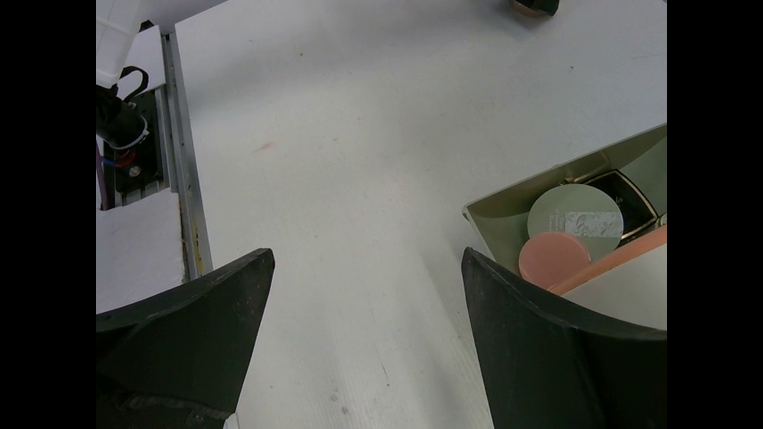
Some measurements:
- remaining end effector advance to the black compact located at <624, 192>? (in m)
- 0.144 m or so.
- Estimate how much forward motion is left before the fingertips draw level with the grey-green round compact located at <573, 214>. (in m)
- The grey-green round compact located at <573, 214>: 0.119 m.
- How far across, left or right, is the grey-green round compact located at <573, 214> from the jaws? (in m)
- Close to 0.177 m right.
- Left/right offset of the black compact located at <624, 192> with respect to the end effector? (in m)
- 0.233 m right, more or less.
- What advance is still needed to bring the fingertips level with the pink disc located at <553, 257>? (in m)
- Still 0.084 m.
